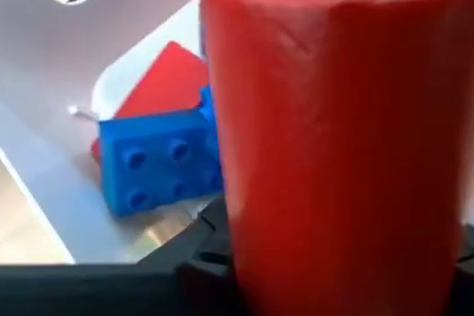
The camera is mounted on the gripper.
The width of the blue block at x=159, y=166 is 4.0 centimetres.
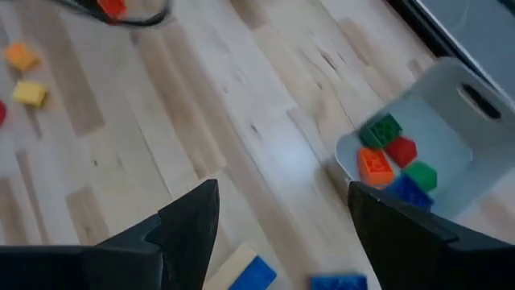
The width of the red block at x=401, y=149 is 3.5 centimetres.
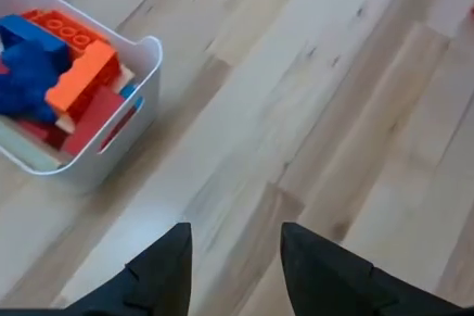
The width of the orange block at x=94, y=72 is 2.5 centimetres.
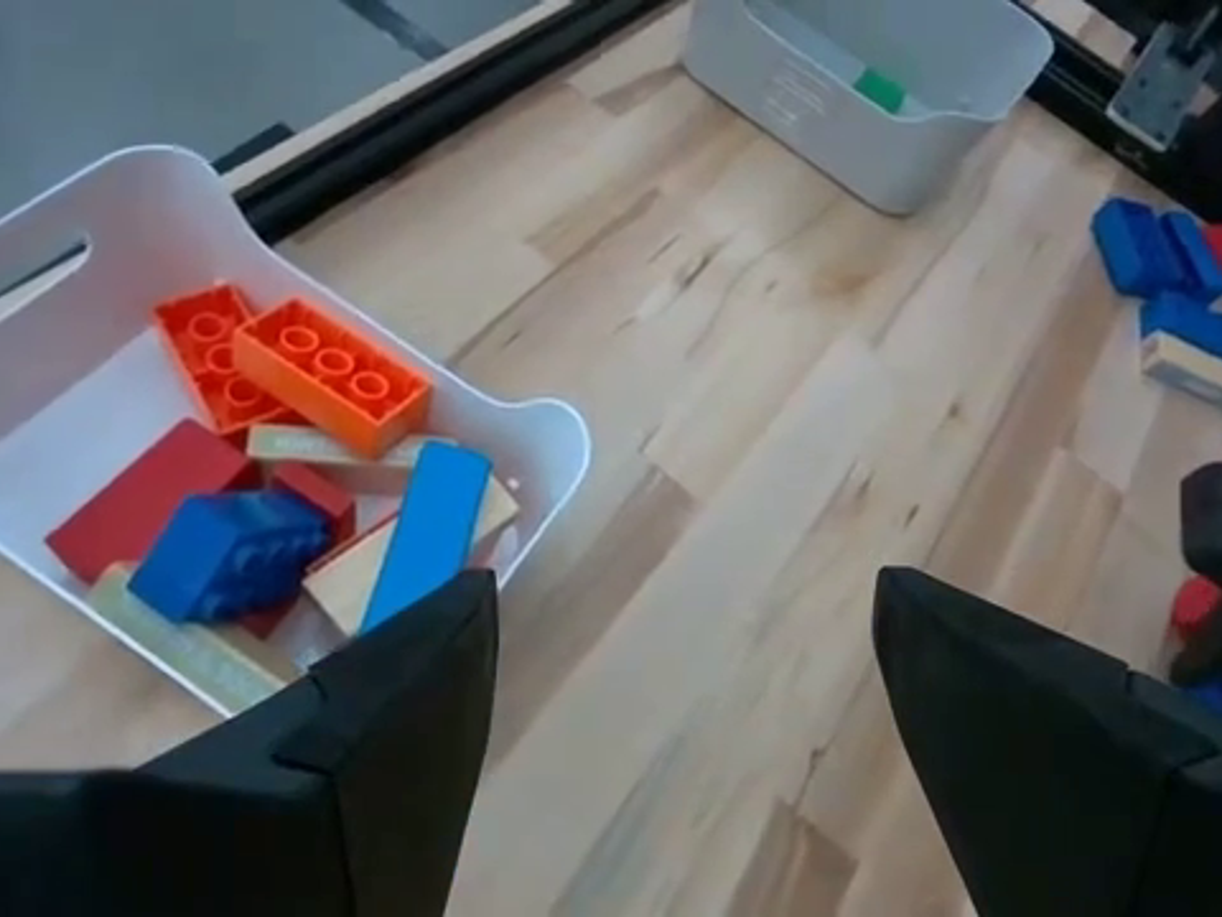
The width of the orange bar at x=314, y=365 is 3.7 centimetres.
